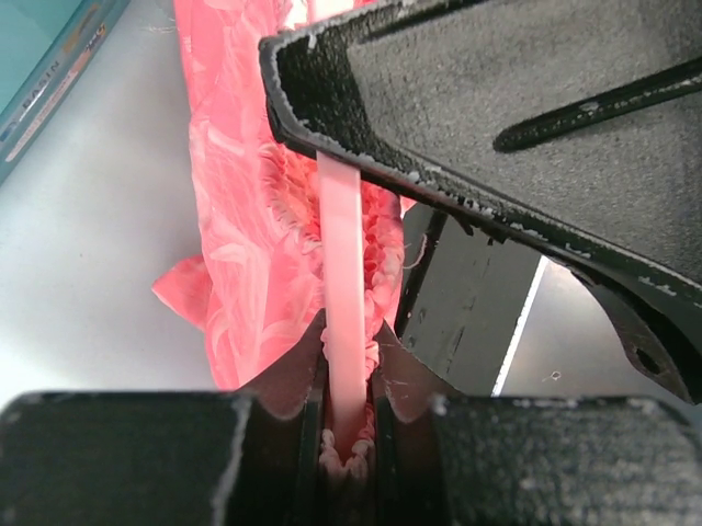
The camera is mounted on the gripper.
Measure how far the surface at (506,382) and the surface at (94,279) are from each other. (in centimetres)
40.2

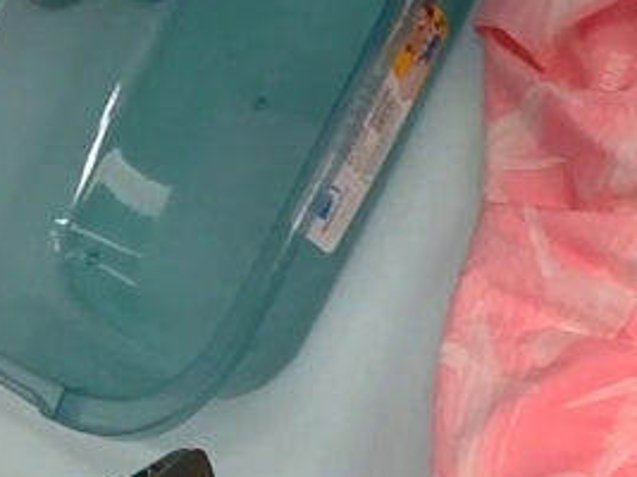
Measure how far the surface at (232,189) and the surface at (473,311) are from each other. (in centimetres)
18.7

